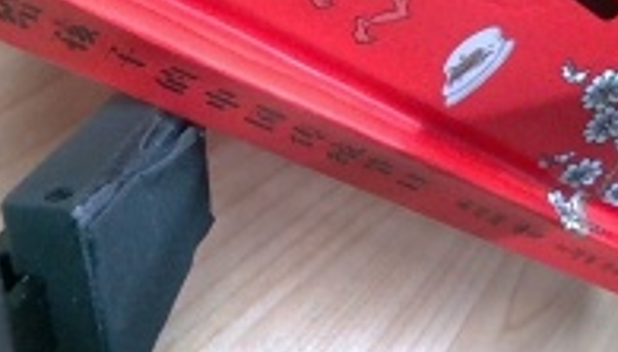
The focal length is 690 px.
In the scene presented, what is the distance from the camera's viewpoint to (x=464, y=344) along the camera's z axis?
7.29 inches

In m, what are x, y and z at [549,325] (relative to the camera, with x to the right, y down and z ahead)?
(0.072, 0.044, 0.203)

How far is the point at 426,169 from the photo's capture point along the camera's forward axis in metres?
0.10

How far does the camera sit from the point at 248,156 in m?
0.17

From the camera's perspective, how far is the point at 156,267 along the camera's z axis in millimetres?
83

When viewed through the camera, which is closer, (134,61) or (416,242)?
(134,61)

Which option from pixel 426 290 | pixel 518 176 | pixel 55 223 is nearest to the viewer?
pixel 55 223

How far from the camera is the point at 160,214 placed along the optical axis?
0.267ft

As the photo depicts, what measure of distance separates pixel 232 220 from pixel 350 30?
0.260 feet

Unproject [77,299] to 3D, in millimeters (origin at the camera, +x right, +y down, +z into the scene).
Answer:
(-22, 12, 70)

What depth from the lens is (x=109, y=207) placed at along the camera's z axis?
0.230 feet

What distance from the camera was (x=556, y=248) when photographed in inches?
4.84

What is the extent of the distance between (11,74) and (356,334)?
0.10 m

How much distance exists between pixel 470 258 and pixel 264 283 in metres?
0.07

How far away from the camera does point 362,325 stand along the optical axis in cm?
17.2

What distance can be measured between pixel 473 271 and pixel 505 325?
0.68 inches

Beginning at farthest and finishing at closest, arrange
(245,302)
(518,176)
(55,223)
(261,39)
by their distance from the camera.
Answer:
(245,302) > (518,176) > (261,39) > (55,223)

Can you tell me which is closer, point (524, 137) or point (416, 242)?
point (524, 137)

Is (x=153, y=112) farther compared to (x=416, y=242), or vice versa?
(x=416, y=242)

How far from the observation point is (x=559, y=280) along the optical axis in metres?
0.21

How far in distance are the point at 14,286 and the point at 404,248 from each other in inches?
5.03

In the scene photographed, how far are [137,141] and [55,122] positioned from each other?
0.08m

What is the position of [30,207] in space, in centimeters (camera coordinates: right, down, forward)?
(-2.5, 0.3, 6.6)
